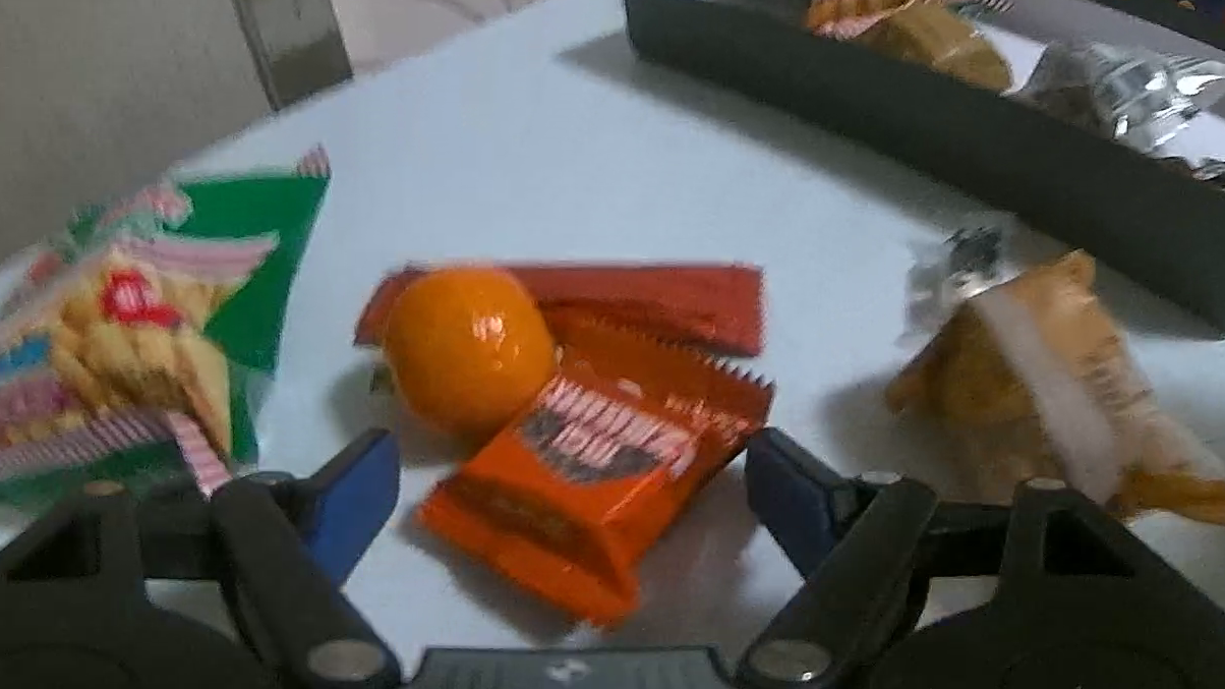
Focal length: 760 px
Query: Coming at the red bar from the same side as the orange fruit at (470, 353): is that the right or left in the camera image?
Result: Left
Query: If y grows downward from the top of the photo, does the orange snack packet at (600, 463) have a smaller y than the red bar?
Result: No
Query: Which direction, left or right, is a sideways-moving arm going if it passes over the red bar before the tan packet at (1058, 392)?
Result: Right
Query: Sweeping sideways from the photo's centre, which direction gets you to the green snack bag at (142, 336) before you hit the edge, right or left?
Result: Left
